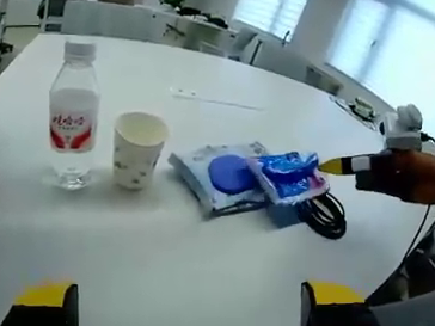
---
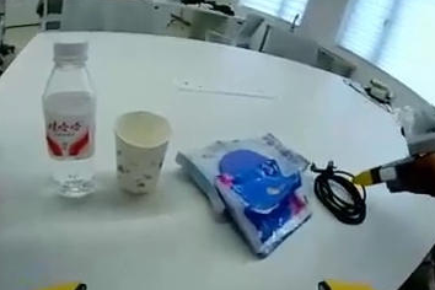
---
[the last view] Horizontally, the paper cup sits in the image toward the left.
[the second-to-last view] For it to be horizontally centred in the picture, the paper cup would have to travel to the right.
